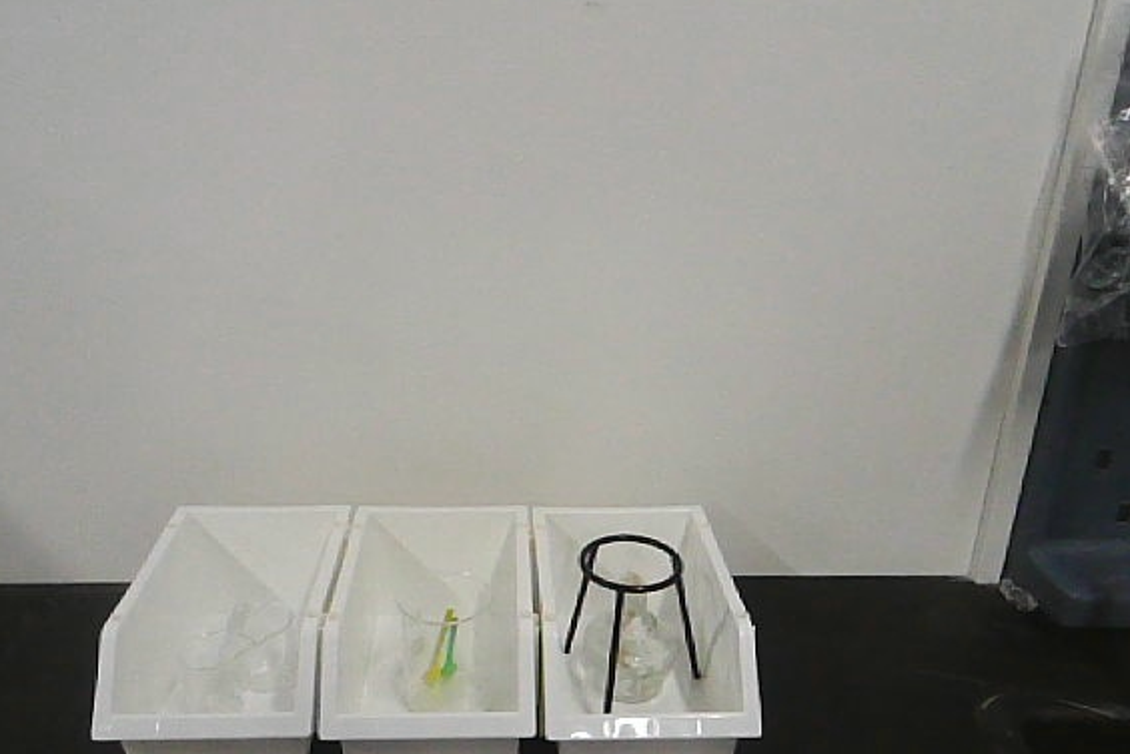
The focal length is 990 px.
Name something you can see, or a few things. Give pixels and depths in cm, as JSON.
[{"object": "plastic bag of pegs", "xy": [1112, 297], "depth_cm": 78.1}, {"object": "glass flask under tripod", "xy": [628, 656], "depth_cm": 81.0}, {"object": "black metal tripod stand", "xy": [588, 556], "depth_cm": 88.9}, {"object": "yellow green plastic spoons", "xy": [443, 664], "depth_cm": 82.1}, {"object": "glass beaker in middle bin", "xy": [425, 610], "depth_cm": 90.6}, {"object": "glass beakers in left bin", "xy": [245, 662], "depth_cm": 83.3}]
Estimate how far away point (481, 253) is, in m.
0.86
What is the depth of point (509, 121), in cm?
80.9
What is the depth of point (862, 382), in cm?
91.4
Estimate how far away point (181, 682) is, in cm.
82.6
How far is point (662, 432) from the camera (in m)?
0.92
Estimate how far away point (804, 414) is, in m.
0.92
